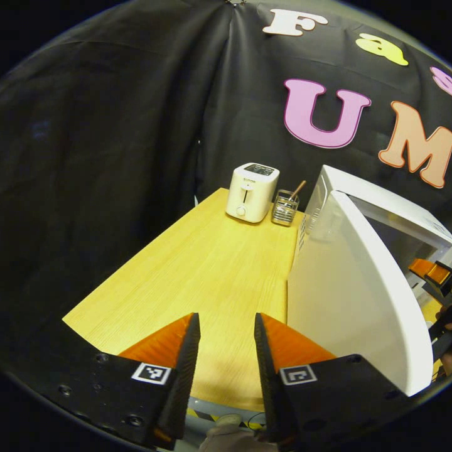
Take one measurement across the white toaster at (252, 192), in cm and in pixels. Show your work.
True span ≈ 12.5 cm
Edges: (230, 186), (272, 198)
Span in pixels = sqrt((272 - 230)^2 + (198 - 186)^2) = 44 px
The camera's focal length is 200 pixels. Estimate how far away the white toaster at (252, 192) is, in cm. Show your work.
Distance = focal length * true span / span in pixels = 200 * 12.5 / 44 = 56.8 cm
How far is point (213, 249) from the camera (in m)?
0.46
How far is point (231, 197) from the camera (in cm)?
58.1
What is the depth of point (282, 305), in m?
0.36
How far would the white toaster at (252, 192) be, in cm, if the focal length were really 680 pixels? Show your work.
Distance = focal length * true span / span in pixels = 680 * 12.5 / 44 = 193.2 cm
